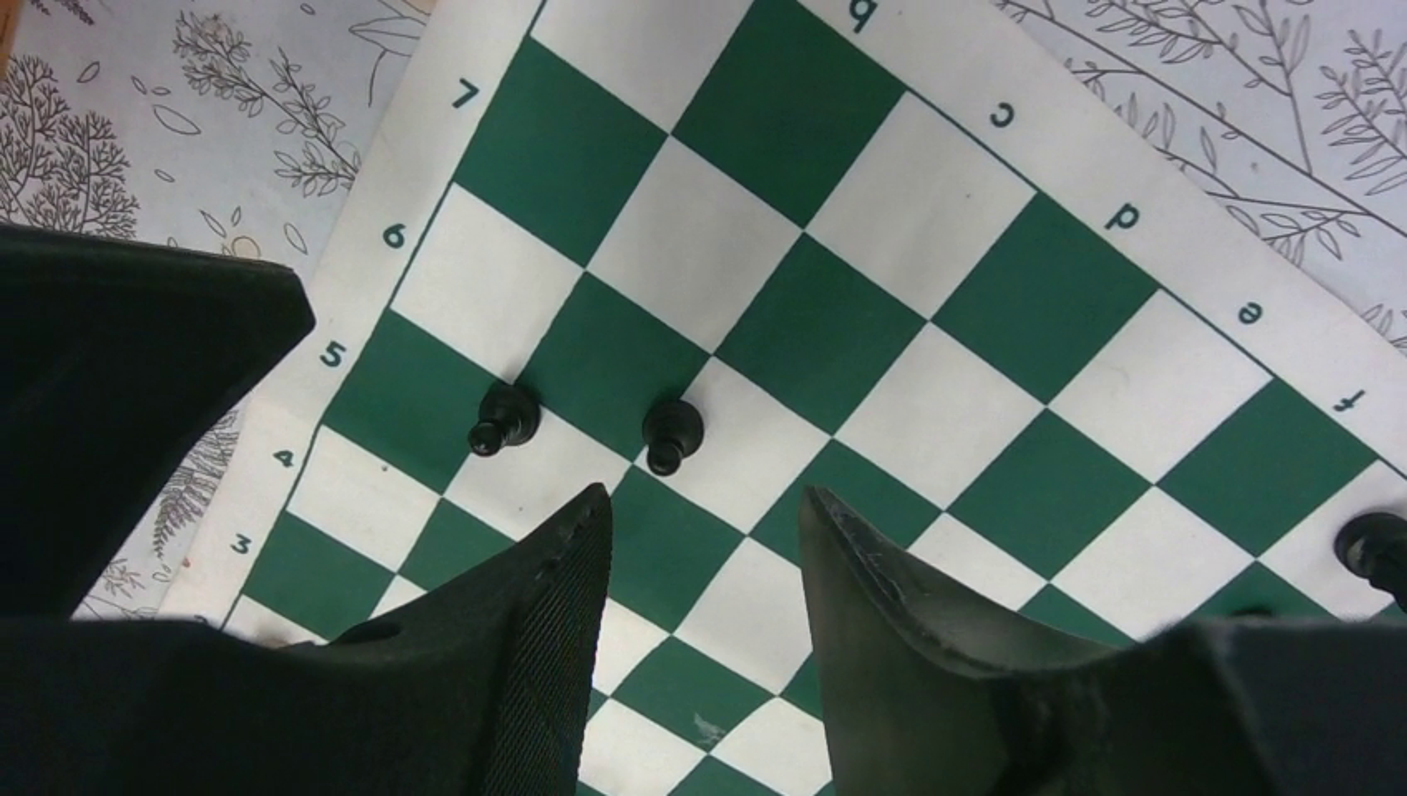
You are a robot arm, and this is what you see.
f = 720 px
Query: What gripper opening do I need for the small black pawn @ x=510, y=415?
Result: 0.014 m.
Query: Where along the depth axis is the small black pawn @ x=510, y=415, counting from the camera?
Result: 0.178 m.
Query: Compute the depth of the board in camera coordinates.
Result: 0.163 m.
